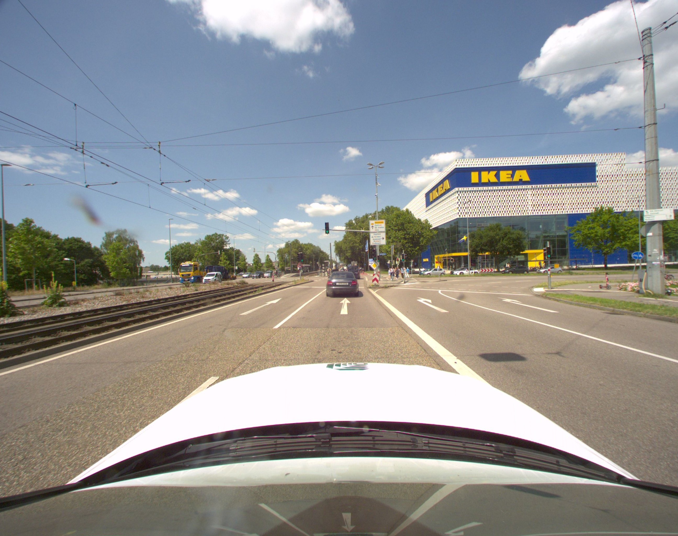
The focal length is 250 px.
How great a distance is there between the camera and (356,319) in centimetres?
759

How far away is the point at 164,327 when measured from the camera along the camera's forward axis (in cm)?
678

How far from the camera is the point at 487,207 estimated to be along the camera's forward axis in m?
73.2

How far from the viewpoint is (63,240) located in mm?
57953

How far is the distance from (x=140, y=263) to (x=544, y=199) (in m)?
115

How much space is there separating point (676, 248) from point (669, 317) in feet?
259

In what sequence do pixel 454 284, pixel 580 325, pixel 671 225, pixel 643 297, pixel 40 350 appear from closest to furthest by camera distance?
pixel 40 350
pixel 580 325
pixel 643 297
pixel 454 284
pixel 671 225

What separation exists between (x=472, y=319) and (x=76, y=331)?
1169 centimetres

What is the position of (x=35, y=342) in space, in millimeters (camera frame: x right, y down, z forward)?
(-7023, 1710, 5786)

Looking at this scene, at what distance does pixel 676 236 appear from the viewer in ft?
176

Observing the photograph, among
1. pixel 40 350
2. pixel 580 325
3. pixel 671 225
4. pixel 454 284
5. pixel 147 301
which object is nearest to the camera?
pixel 40 350

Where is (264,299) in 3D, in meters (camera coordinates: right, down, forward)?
(-4.15, 1.68, 13.33)

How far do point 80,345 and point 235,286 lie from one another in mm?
21820

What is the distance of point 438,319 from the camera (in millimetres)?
7401

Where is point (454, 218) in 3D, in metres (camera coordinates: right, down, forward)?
(33.14, -14.26, 76.17)

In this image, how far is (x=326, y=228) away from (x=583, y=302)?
64.5 ft

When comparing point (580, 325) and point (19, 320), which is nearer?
point (580, 325)

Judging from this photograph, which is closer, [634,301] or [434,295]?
[634,301]

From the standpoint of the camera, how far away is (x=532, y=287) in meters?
21.3

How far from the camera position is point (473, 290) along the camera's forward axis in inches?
732

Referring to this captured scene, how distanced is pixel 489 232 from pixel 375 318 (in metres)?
56.6

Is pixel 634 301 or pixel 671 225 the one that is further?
pixel 671 225

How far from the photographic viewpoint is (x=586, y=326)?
6.41 meters
